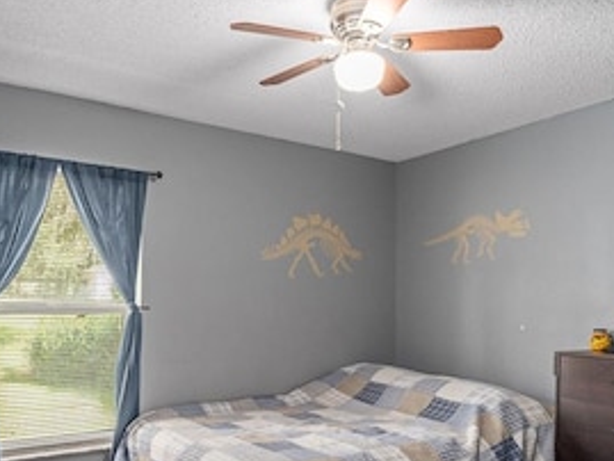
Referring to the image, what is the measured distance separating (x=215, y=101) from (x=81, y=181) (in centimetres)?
89

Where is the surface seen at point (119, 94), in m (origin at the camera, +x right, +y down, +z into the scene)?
(-1.05, -0.74, 3.62)

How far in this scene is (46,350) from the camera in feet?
11.3

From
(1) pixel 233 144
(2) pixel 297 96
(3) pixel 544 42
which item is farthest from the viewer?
(1) pixel 233 144

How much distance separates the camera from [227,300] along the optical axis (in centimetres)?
411

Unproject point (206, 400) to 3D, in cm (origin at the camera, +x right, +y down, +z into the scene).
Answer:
(-65, 111, 392)

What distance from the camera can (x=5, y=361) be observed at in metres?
3.32

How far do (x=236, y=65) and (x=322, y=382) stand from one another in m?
2.29

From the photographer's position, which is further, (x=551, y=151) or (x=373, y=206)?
(x=373, y=206)

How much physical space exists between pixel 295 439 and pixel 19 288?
174 cm

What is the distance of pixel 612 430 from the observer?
9.84 ft

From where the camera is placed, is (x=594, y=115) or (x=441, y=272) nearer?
(x=594, y=115)

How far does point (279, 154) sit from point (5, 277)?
6.57ft

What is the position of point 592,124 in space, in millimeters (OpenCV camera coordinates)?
(1663, -595, 3772)

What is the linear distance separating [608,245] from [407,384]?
1.45 meters

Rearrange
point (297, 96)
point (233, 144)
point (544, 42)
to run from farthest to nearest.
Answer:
point (233, 144) > point (297, 96) > point (544, 42)

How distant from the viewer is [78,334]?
3.57 meters

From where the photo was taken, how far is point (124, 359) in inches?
142

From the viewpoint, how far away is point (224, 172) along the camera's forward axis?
4.20 metres

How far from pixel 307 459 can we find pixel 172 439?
0.81 m

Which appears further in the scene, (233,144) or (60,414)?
(233,144)

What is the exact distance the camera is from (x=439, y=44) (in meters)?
2.36

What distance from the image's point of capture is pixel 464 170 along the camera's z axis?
14.8 feet
